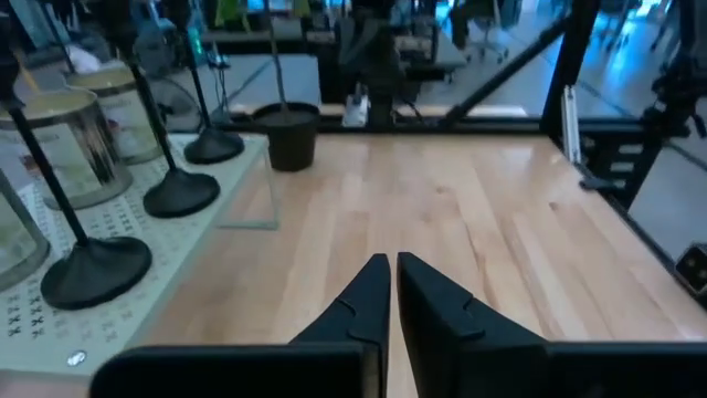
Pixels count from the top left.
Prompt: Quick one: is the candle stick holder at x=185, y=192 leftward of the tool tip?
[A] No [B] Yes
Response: [B] Yes

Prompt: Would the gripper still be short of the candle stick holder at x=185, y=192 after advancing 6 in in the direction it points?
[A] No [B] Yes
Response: [B] Yes

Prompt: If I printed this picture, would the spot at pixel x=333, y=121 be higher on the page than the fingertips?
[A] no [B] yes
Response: [B] yes

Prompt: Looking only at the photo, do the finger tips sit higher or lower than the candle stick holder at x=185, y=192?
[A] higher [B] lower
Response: [B] lower

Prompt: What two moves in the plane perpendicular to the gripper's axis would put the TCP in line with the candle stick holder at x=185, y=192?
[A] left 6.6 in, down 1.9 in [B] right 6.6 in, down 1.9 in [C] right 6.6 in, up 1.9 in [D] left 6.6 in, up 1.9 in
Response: [A] left 6.6 in, down 1.9 in

